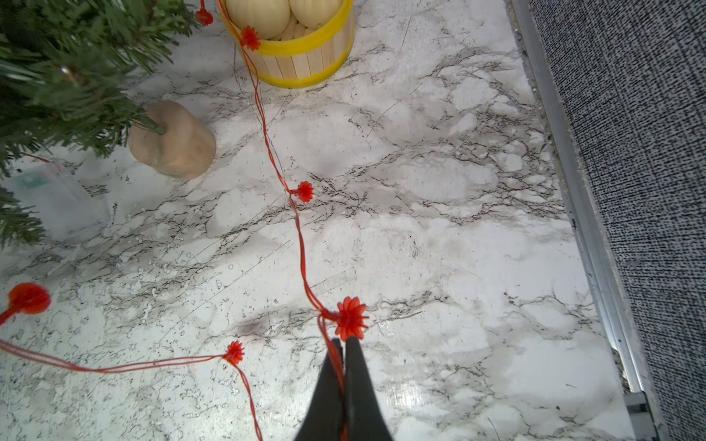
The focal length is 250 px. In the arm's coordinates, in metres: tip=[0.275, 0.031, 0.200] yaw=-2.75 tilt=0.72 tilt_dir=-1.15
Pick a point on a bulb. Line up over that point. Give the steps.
Bulb: at (352, 316)
Going straight down, the gripper lands at: (348, 307)
Error right in the picture ≈ 0.003 m
Error up in the picture ≈ 0.014 m (measured in the arm's xy plane; from this camera angle, the point appears below the landing spot)
Picture right, in the arm's axes = (cos(yaw), sin(yaw)) = (cos(-2.75), sin(-2.75)) = (-0.924, -0.382)
Picture up, in the arm's axes = (-sin(yaw), cos(yaw)) = (0.382, -0.924)
Move = error right × picture right + error up × picture up = 0.003 × (-0.924, -0.382) + 0.014 × (0.382, -0.924) = (0.003, -0.014) m
Target = tip + move = (0.275, 0.031) + (0.003, -0.014) = (0.278, 0.017) m
Distance to move = √(0.003² + (-0.014)²) = 0.014 m
Lined up before moving (within 0.02 m)? 0.014 < 0.02, so yes
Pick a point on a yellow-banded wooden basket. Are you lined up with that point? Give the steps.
Yellow-banded wooden basket: at (302, 57)
Going straight down, the gripper lands at: (348, 307)
Error right in the picture ≈ -0.055 m
Error up in the picture ≈ 0.261 m
Picture right, in the arm's axes = (cos(yaw), sin(yaw)) = (cos(-2.75), sin(-2.75)) = (-0.924, -0.382)
Picture up, in the arm's axes = (-sin(yaw), cos(yaw)) = (0.382, -0.924)
Move = error right × picture right + error up × picture up = -0.055 × (-0.924, -0.382) + 0.261 × (0.382, -0.924) = (0.151, -0.220) m
Target = tip + move = (0.275, 0.031) + (0.151, -0.220) = (0.426, -0.189) m
Distance to move = √(0.151² + (-0.220)²) = 0.267 m
Lined up (within 0.02 m)? 0.267 ≥ 0.02, so no
